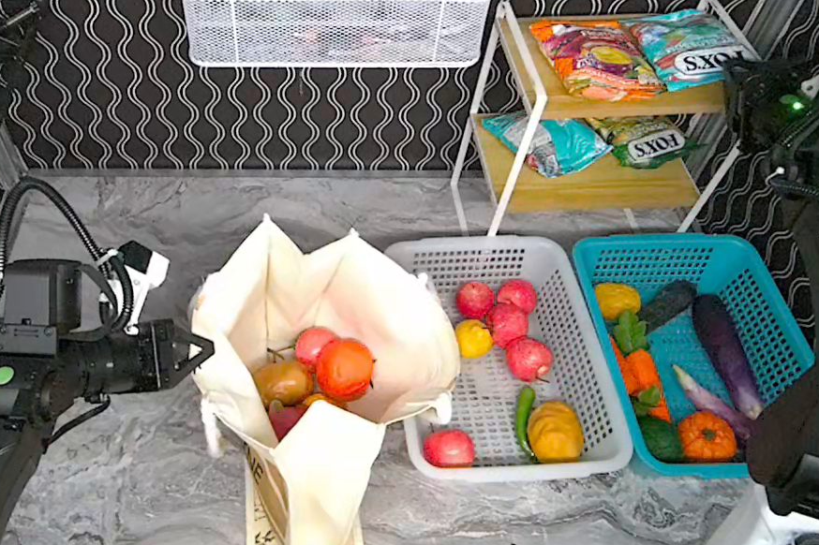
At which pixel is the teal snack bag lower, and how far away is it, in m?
(549, 148), 1.010 m
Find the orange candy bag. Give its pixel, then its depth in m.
(600, 60), 0.832 m
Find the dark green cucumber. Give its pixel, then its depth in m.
(663, 304), 1.021 m
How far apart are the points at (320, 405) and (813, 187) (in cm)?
47.0
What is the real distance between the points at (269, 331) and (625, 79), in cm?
56.3
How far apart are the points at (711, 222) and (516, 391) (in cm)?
52.1
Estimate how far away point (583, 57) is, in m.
0.84
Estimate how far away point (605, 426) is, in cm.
84.8
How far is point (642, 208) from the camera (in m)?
1.18
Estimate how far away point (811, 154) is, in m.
0.62
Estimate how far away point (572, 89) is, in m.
0.82
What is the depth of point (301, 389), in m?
0.86
